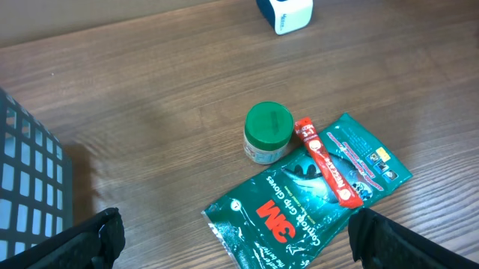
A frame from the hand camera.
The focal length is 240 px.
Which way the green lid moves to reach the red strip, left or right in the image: right.
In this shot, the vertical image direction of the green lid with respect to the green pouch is up.
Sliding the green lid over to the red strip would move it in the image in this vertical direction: down.
